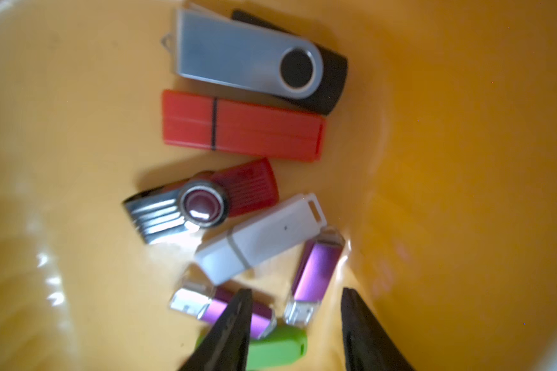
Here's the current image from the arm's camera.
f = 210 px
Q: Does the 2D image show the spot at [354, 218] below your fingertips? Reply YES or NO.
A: NO
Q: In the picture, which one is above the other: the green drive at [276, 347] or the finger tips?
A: the finger tips
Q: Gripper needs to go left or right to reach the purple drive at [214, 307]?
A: left
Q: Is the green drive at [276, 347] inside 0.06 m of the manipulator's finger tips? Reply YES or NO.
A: YES
